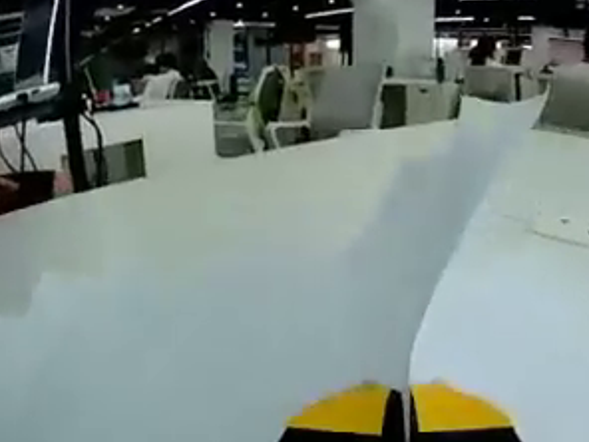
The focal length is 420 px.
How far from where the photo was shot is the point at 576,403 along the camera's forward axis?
0.131 meters

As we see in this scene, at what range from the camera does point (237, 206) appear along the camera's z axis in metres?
0.419

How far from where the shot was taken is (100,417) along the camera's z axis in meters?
0.156

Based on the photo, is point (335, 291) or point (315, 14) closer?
point (335, 291)

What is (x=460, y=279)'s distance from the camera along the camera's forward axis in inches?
9.67

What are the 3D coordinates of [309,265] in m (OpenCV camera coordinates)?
(0.010, 0.030, 0.285)

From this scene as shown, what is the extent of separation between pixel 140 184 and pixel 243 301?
0.349 meters

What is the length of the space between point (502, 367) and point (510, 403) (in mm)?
24

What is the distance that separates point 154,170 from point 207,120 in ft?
1.185

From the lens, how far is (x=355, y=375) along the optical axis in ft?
0.547

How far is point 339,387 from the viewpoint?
16.9cm

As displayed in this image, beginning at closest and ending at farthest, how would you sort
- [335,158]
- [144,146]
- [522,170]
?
1. [522,170]
2. [335,158]
3. [144,146]

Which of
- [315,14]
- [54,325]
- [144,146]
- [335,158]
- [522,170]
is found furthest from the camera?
[315,14]

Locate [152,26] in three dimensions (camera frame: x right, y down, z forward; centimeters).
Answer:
(-215.7, -263.8, 526.0)

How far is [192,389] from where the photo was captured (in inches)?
6.88

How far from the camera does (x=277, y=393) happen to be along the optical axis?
0.169 metres

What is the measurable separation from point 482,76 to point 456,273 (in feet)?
11.327

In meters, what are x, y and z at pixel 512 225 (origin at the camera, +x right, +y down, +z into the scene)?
(0.182, 0.006, 0.319)

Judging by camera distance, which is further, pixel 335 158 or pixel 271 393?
pixel 335 158

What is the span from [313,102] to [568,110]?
1.495 metres

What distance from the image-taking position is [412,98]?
3.437 meters

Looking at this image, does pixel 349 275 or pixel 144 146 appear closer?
pixel 349 275

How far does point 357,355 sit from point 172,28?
19.778 ft
